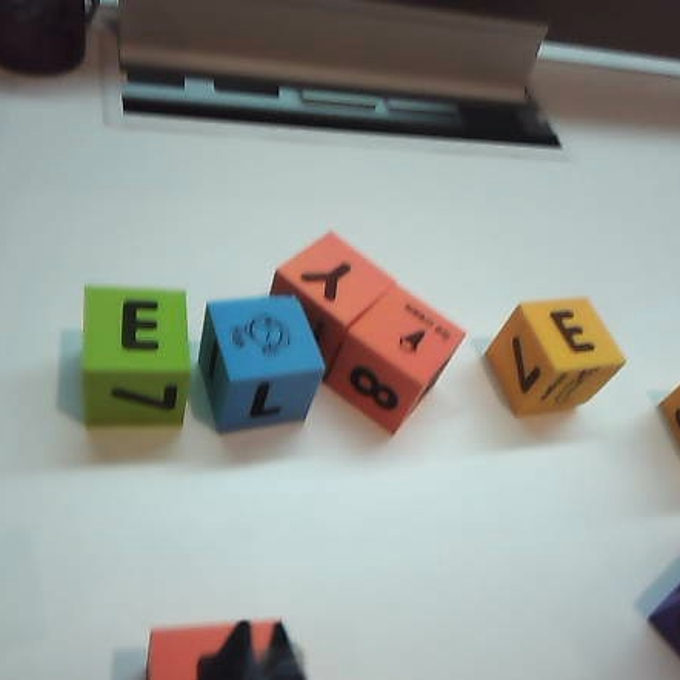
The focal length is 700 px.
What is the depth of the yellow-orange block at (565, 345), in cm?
40.6
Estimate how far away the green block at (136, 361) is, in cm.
35.8
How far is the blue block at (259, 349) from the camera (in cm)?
37.8
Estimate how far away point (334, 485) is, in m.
0.37
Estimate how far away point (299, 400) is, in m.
0.37
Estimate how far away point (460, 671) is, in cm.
33.1
